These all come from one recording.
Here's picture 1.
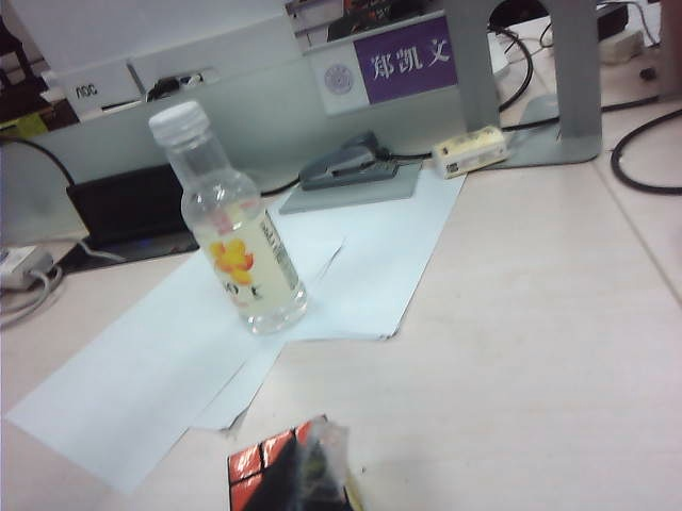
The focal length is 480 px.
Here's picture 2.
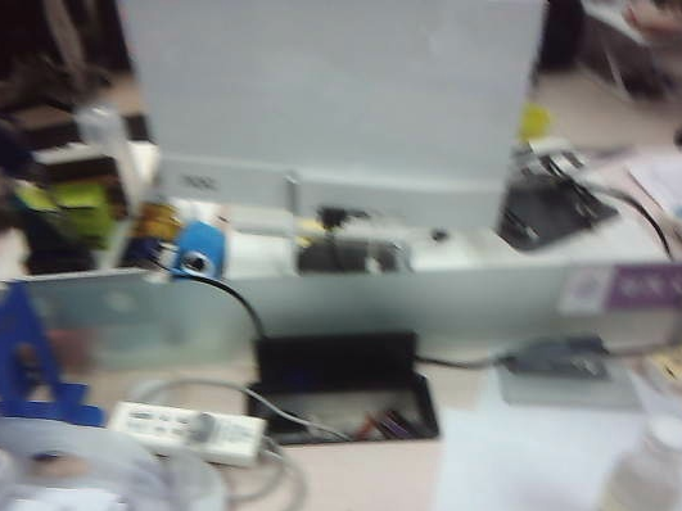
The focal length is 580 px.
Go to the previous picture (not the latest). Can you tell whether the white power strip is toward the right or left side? Left.
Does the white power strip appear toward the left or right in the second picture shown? Left.
